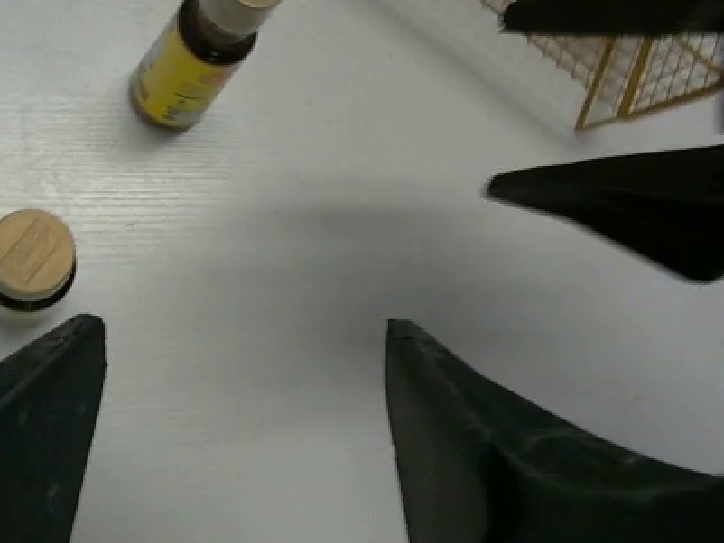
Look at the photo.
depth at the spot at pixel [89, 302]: 0.36 m
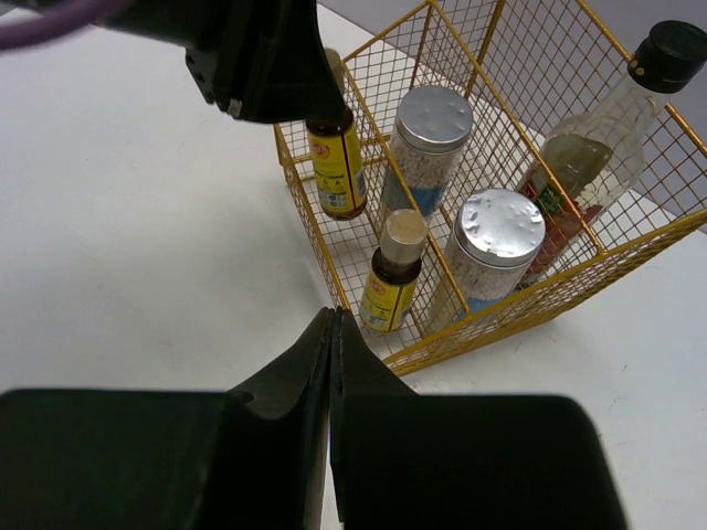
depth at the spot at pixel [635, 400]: 0.42 m
